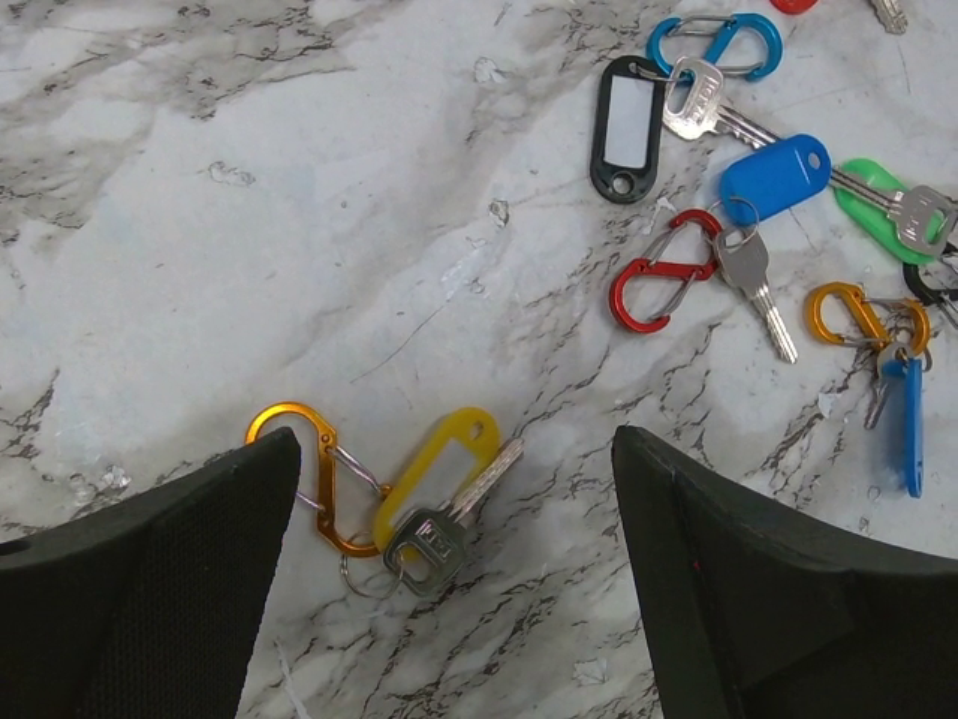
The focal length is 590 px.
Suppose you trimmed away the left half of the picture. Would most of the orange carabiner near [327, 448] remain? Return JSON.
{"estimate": "no"}
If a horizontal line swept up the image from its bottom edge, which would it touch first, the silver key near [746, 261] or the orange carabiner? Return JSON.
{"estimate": "the orange carabiner"}
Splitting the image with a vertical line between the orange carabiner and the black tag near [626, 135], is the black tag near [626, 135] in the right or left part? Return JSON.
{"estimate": "right"}
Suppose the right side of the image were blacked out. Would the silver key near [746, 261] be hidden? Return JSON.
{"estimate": "yes"}
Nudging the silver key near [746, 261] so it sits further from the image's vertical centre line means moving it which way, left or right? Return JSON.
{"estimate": "right"}
